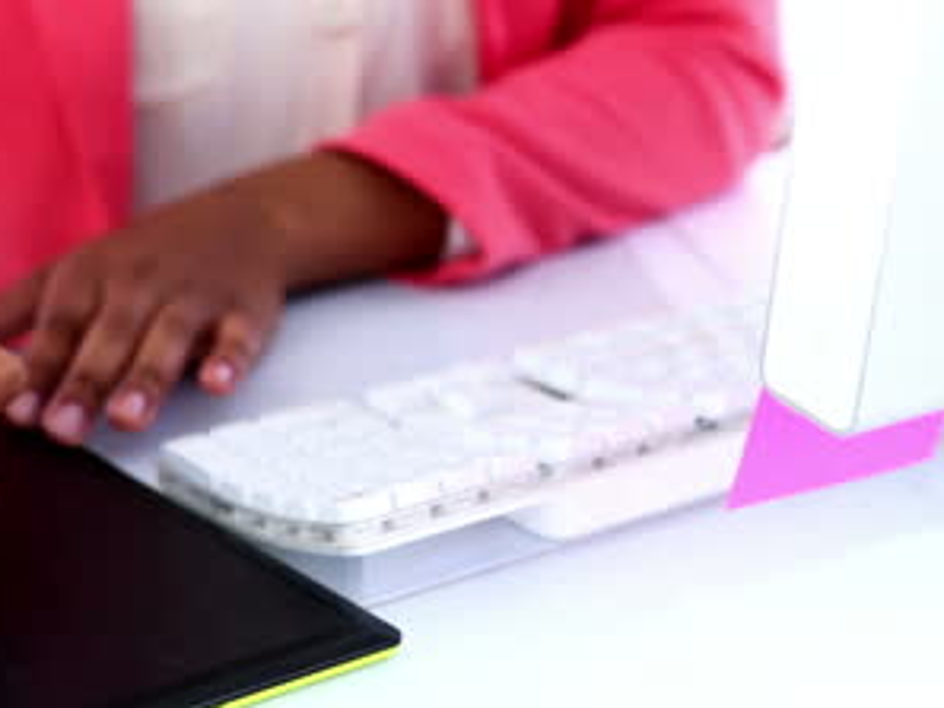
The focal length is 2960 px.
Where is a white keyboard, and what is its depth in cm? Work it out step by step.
Location: (491, 439)
Opposite edges: (173, 496), (758, 388)
Size in pixels = √((758 - 173)² + (496 - 388)²) = 595 px
Actual size ≈ 27.0 cm
Distance from the camera = focal length × actual size / size in pixels = 2960 × 27.0 / 595 = 134.3 cm
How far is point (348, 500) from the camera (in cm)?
128.4
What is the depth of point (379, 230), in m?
1.69
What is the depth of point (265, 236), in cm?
166.0
